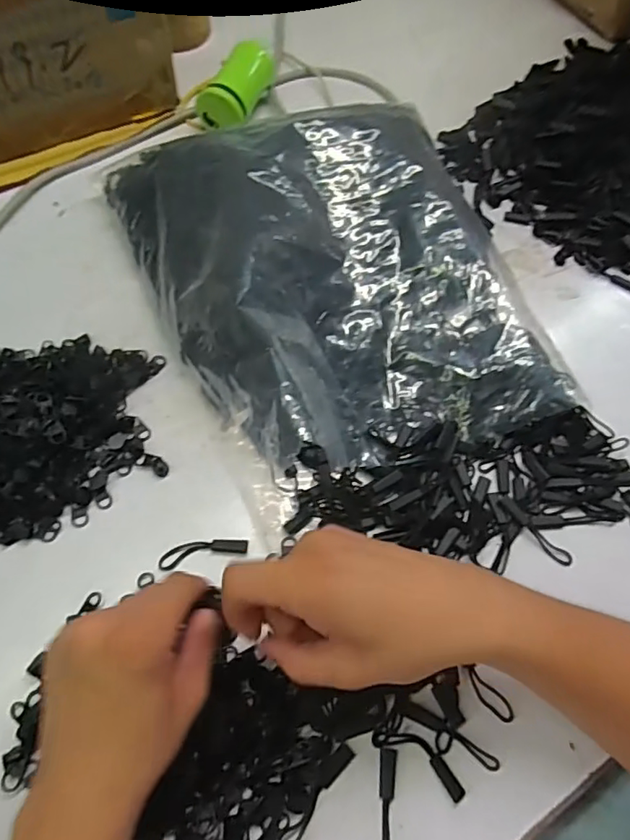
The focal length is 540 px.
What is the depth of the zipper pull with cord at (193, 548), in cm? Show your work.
Opposite edges: (158, 562), (248, 542)
Actual size ≈ 6.1 cm
Size in the image = √((248 − 158)² + (562 − 542)²) = 92 px
Depth = focal length × actual size ÷ size in the image = 540 × 6.1 ÷ 92 = 35.8 cm
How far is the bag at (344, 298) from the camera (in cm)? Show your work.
Opposite edges: (108, 176), (280, 545)
Actual size ≈ 30.9 cm
Size in the image = √((280 − 108)² + (545 − 176)²) = 407 px
Depth = focal length × actual size ÷ size in the image = 540 × 30.9 ÷ 407 = 41.0 cm
